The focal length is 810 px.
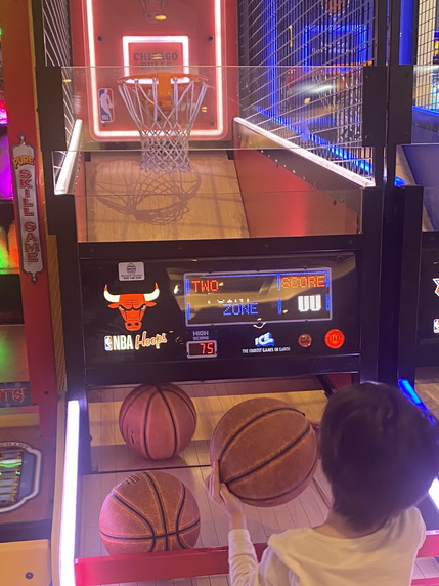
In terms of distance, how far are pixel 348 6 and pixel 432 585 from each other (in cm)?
192

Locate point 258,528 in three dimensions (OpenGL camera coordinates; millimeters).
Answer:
(102, -613, -2054)

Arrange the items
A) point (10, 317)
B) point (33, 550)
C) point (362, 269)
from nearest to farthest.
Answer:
point (33, 550)
point (362, 269)
point (10, 317)

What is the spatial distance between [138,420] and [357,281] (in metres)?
0.76

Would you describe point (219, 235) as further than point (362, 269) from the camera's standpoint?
Yes

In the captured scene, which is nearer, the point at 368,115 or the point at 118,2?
the point at 368,115

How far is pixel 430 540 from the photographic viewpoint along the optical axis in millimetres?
1864

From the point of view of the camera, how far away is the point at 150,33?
5052mm

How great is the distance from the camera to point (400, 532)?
156 cm

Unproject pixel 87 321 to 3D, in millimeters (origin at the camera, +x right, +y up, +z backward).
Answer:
(-358, -78, -2193)

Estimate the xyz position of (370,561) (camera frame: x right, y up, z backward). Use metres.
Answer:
(0.29, -0.52, -1.51)

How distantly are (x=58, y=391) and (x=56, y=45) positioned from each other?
134 cm

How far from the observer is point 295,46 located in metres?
3.89

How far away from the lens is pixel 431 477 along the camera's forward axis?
149 cm

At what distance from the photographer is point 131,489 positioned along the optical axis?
1943 mm

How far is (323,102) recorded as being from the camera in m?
2.90

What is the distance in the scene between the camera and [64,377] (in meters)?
2.48

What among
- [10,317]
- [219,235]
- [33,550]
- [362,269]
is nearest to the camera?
[33,550]

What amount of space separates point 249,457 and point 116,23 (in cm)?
373

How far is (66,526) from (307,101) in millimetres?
1908

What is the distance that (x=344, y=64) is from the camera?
285 cm

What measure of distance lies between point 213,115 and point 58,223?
28.0 inches

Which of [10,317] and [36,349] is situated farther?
[10,317]
